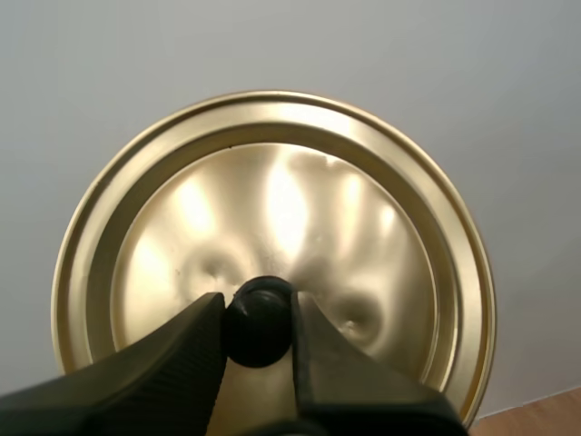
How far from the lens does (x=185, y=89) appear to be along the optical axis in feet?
1.162

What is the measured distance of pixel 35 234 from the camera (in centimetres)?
37.1

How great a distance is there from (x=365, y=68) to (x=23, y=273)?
1.254 ft

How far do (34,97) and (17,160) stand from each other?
6.8cm

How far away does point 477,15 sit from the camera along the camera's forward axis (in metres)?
0.290

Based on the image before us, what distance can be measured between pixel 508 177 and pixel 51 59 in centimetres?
45.2

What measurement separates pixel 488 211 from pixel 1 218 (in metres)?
0.488

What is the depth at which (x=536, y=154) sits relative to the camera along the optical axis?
30.1 cm

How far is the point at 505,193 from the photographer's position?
31.3 centimetres

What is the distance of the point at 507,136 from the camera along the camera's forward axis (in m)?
0.298

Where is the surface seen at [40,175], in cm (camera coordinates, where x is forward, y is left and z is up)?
(36.6, 26.9, 4.3)

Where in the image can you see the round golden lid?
(300, 201)

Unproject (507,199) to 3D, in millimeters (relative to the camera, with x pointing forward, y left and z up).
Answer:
(315, -190, 16)

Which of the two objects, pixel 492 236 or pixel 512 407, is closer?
pixel 492 236

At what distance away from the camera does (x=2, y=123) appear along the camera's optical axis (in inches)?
14.04

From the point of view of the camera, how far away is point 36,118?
0.360 meters

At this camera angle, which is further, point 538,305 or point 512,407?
point 512,407

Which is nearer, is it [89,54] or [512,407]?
[89,54]
